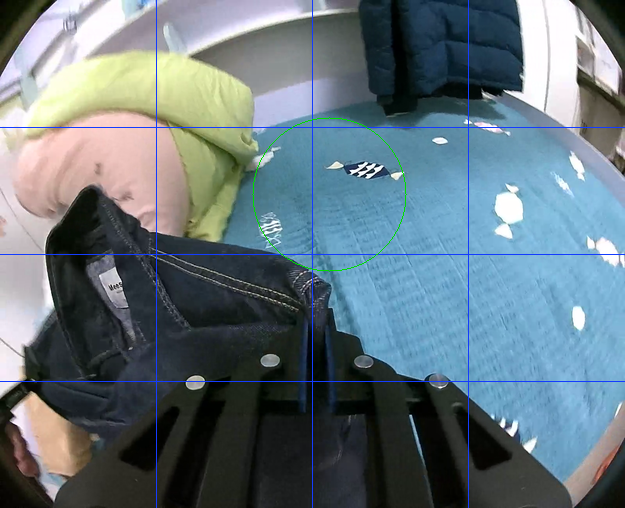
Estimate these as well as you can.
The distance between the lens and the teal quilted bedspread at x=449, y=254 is 36.1 centimetres.
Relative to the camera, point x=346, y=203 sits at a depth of 49.3 centimetres.
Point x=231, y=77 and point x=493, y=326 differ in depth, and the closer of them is point x=493, y=326.
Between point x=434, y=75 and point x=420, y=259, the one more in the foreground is point x=420, y=259.
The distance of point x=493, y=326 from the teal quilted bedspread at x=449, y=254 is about 14.5 centimetres.
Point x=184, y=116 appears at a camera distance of 35.6 centimetres.
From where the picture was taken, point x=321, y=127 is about 76.6 centimetres away.
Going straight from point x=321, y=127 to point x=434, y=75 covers 43.3 centimetres.
